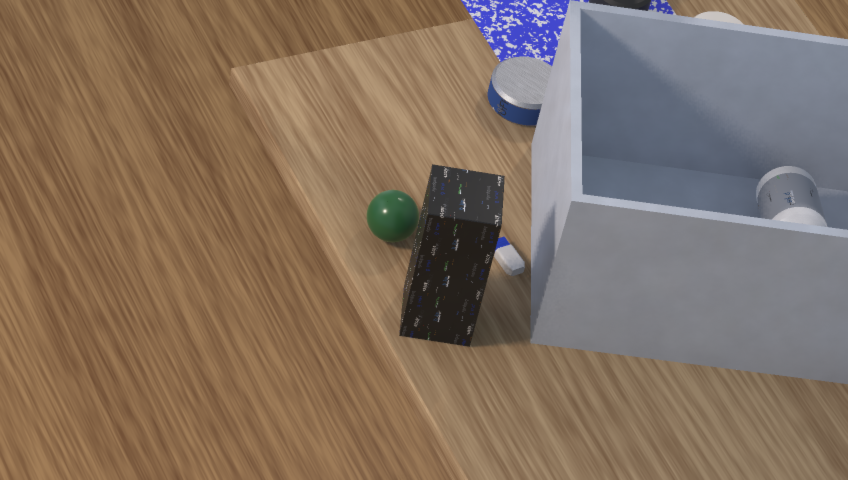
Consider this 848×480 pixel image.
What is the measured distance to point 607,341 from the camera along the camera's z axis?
9.973ft

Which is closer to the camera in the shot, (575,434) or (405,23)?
(575,434)

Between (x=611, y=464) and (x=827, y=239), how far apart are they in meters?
0.318

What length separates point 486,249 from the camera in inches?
114.88

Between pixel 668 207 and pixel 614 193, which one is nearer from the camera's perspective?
pixel 668 207

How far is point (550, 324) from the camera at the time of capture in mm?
3023

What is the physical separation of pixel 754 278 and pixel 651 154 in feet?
1.059

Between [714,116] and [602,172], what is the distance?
14.1cm

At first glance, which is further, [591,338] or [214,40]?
[214,40]

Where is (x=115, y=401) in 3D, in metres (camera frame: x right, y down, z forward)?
(-0.398, 0.208, 3.719)

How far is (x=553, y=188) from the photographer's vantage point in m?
3.027

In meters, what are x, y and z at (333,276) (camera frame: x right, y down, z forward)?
(-0.123, 0.050, 3.928)

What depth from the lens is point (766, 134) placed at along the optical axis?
321.4cm

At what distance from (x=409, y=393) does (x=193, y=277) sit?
949 mm

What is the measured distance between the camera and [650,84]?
3.164m

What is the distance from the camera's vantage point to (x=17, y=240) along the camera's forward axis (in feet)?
12.732

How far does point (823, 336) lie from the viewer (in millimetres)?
3024
